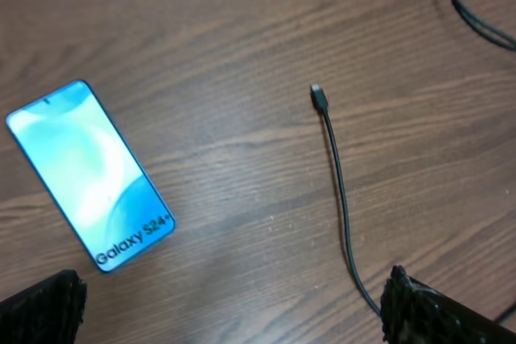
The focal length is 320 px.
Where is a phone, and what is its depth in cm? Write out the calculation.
Position in the image: (106, 196)
Endpoints: (43, 97), (142, 251)
Size in pixels = sqrt((142 - 43)^2 + (251 - 97)^2) = 183 px
Actual size ≈ 15.7 cm
Depth = focal length * actual size / size in pixels = 320 * 15.7 / 183 = 27.5 cm
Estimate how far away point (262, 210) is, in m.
0.305
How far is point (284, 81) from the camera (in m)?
0.325
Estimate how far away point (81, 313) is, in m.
0.096
